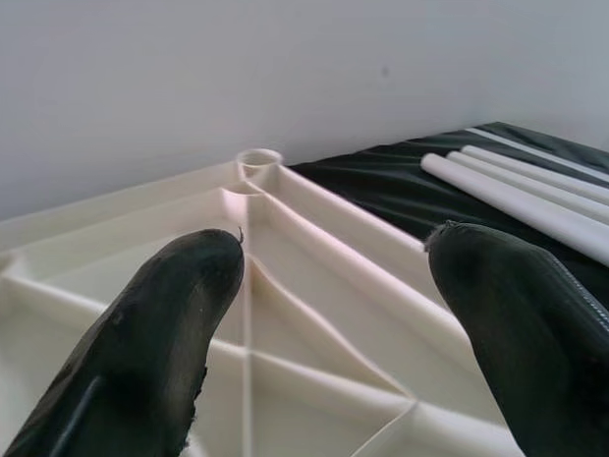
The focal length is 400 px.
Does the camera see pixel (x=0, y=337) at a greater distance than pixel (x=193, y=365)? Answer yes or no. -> Yes.
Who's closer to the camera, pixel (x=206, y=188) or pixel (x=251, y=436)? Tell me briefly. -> Pixel (x=251, y=436) is the nearer one.
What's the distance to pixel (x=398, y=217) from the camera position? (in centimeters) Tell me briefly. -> 45 cm or so.
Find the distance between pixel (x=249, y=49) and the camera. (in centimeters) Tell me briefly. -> Looks like 41 cm.
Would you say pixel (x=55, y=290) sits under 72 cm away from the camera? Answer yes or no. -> Yes.
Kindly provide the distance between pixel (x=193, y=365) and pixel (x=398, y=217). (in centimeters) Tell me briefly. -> approx 40 cm
